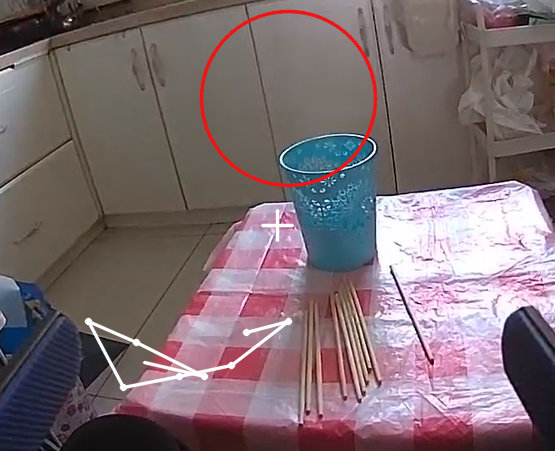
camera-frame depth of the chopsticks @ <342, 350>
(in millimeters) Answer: 575 mm
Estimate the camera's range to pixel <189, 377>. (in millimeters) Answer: 572 mm
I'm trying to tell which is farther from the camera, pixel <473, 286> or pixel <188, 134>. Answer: pixel <188, 134>
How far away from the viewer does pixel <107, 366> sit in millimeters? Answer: 1277 mm
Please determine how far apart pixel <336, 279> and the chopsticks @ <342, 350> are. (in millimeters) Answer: 148 mm
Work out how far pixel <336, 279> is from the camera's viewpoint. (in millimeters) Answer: 706 mm
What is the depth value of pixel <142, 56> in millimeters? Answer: 1603 mm
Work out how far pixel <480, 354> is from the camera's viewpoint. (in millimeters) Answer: 516 mm
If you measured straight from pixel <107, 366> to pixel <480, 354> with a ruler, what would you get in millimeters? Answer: 1033 mm
